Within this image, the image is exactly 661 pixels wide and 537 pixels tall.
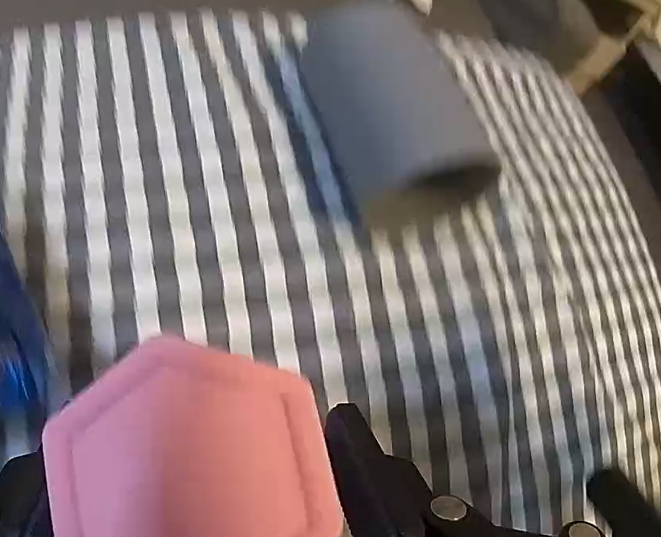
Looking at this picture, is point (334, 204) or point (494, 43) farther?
point (494, 43)

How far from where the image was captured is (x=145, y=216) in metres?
0.214

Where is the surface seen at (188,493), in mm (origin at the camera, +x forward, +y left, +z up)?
(66, 20, -34)

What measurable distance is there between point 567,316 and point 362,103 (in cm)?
17.3

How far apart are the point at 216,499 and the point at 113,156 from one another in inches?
7.86

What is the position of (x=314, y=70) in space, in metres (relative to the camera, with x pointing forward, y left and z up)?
(0.237, 0.004, 0.100)

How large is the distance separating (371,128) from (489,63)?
7.82 inches

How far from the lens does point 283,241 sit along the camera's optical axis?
232 millimetres

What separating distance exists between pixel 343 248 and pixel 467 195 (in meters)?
0.073

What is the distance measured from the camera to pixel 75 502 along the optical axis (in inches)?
2.48

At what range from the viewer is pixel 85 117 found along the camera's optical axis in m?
0.224

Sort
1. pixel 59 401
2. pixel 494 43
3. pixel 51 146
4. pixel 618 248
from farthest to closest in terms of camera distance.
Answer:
pixel 494 43 > pixel 618 248 > pixel 51 146 > pixel 59 401

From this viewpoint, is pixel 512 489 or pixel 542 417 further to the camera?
pixel 542 417

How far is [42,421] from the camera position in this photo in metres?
0.166

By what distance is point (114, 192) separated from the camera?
0.214 meters

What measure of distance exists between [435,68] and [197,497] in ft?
0.700

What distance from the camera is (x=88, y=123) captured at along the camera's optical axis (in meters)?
0.224

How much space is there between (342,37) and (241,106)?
6.8 centimetres

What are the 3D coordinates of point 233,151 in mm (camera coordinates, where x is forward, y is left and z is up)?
(241, 48, 59)

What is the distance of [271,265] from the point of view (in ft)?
0.739

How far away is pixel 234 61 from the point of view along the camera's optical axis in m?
0.266

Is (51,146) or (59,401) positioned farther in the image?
(51,146)

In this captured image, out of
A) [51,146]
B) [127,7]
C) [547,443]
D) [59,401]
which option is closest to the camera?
[59,401]
